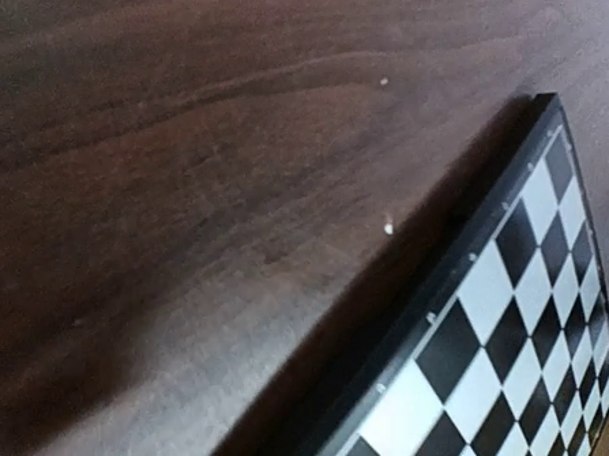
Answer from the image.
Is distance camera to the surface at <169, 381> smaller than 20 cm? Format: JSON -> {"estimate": true}
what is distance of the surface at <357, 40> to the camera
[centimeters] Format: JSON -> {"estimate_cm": 15.2}
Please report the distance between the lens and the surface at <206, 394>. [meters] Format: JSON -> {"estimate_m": 0.123}
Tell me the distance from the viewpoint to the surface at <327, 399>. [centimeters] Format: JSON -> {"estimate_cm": 13.6}
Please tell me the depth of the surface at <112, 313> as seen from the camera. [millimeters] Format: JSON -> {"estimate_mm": 108}
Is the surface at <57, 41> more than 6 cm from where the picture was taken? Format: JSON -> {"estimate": true}
